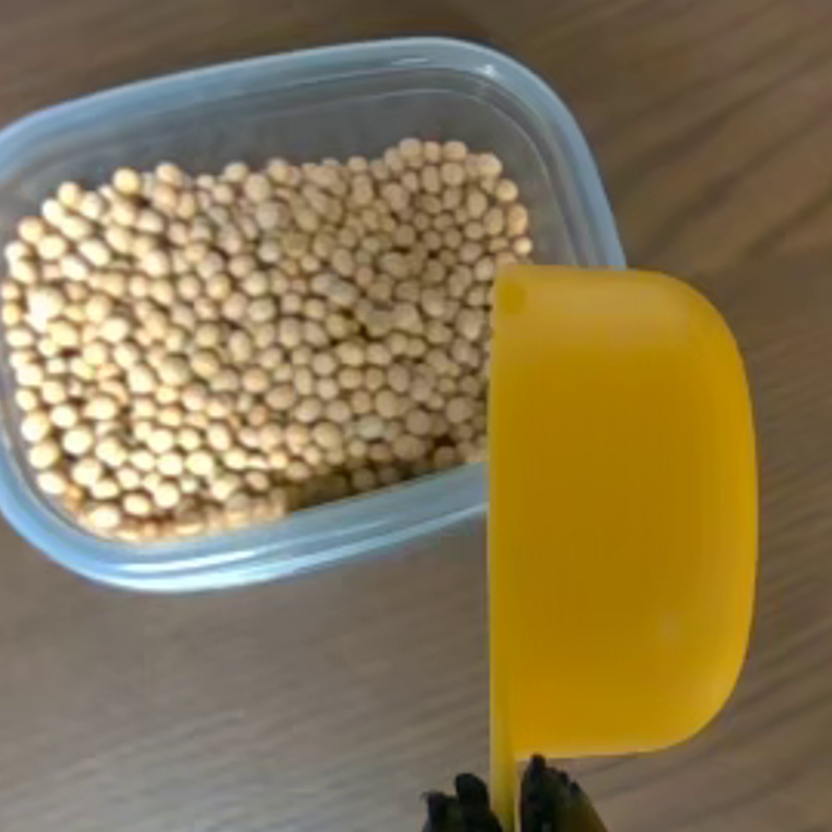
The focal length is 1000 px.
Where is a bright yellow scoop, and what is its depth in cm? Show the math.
Position in the image: (624, 442)
Opposite edges: (622, 272), (622, 753)
Apparent size = 753 - 272 = 481 px
Real size ≈ 5.3 cm
Distance from the camera = focal length · real size / apparent size = 1000 · 5.3 / 481 = 11.0 cm
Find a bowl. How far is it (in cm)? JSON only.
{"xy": [309, 106], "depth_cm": 25.0}
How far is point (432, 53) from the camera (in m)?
0.247
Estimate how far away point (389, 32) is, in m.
0.327
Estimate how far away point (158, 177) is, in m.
0.254
